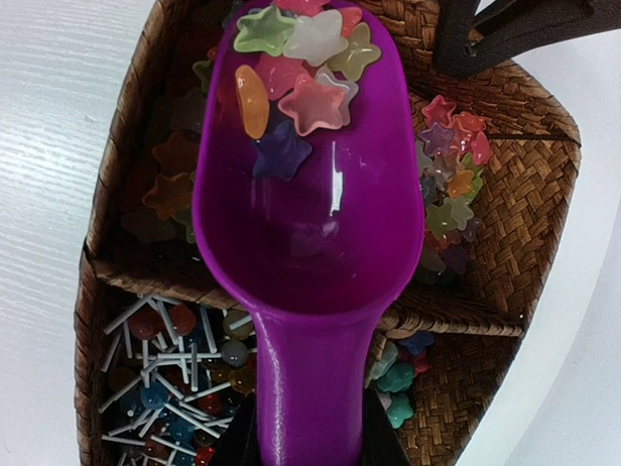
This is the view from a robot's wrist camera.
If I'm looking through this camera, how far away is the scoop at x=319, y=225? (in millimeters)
105 mm

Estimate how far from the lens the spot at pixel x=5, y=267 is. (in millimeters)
130 mm

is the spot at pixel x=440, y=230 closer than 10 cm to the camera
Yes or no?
No

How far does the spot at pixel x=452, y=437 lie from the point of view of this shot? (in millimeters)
171 mm

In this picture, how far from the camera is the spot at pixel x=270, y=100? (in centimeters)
9.6 cm

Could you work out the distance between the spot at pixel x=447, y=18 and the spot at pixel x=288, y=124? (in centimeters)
6.5 cm

